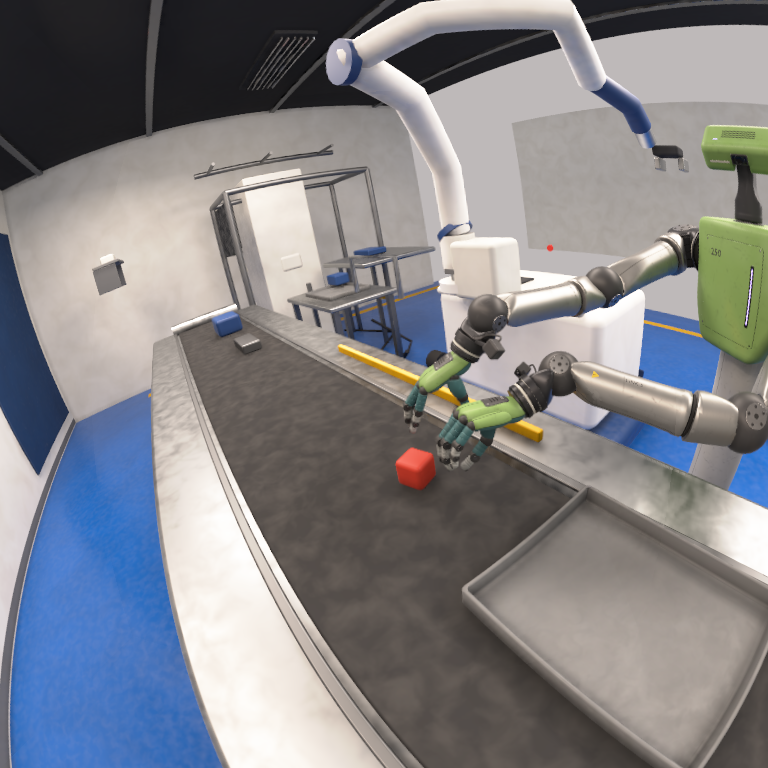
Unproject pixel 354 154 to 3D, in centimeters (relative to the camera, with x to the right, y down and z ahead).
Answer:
(-44.5, -346.2, 487.6)

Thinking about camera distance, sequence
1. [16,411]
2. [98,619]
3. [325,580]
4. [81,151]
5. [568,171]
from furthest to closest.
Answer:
[568,171] → [81,151] → [16,411] → [98,619] → [325,580]

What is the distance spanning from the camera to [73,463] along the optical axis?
2.767 m

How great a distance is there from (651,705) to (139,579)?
2189 mm

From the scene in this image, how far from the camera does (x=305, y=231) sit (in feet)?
12.045

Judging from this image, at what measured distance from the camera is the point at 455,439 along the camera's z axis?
557 mm

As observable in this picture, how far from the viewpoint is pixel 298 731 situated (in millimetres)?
321

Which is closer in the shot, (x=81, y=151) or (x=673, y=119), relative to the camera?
(x=81, y=151)

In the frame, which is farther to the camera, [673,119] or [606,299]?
[673,119]

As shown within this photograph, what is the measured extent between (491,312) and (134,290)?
4707 millimetres

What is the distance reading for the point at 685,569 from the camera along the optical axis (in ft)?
1.260

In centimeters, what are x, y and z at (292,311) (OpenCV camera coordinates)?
(-98.1, -77.8, 386.3)

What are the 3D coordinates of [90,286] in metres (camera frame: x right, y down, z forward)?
(-3.588, -1.192, 3.455)

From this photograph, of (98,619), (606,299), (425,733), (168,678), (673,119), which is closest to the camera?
(425,733)

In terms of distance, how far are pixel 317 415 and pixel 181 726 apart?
134.9 centimetres

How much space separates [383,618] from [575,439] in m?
0.564

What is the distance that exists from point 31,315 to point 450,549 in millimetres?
5208

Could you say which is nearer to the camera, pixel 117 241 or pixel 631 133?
pixel 117 241

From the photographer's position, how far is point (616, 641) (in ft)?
1.103

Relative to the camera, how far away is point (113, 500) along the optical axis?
2180mm

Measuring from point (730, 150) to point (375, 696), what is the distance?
109.6cm

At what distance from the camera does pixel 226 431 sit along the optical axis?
1.056 metres

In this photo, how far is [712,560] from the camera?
354 millimetres
